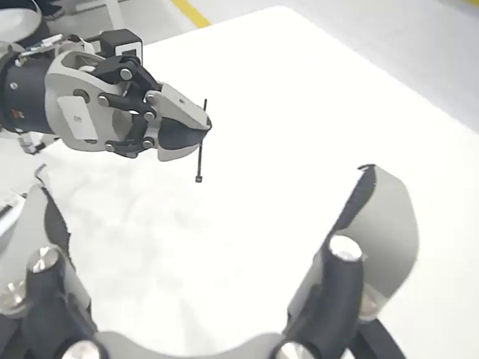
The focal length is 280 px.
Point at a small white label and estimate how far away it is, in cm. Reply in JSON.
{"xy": [72, 106], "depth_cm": 19.9}
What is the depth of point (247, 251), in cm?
33.4
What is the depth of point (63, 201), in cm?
38.7
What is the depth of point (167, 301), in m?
0.310
